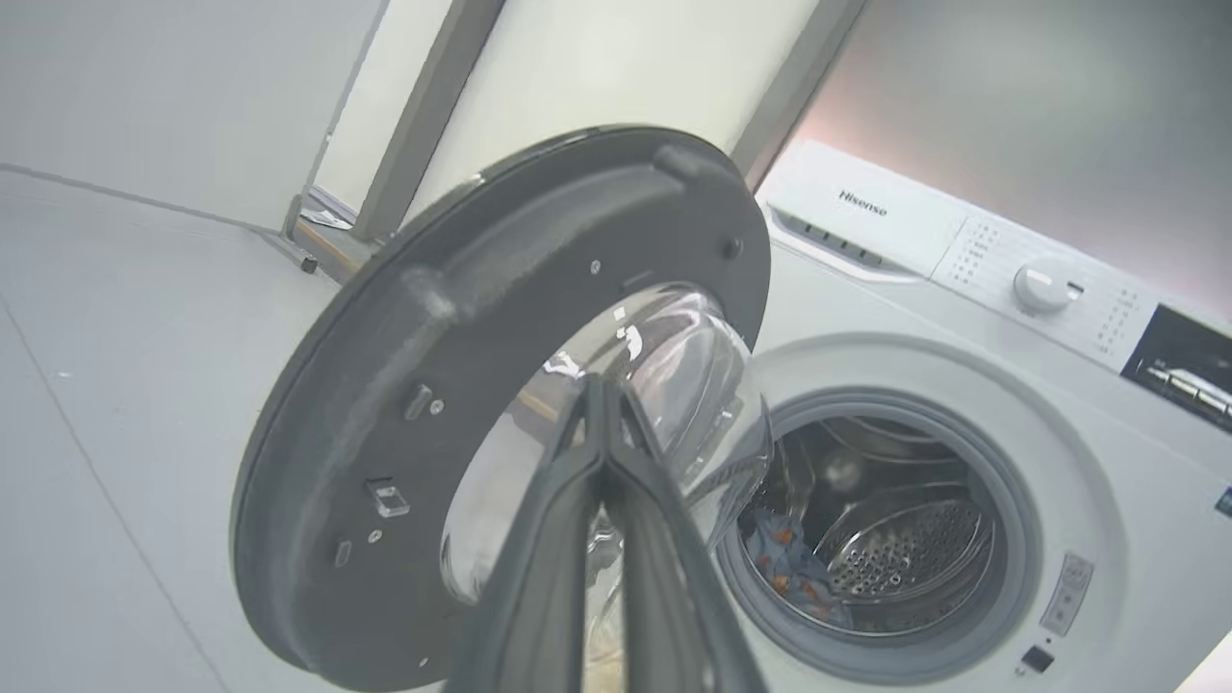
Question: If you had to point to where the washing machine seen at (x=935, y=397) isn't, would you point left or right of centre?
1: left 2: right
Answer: 1

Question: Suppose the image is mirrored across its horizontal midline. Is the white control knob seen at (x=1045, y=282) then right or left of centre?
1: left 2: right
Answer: 2

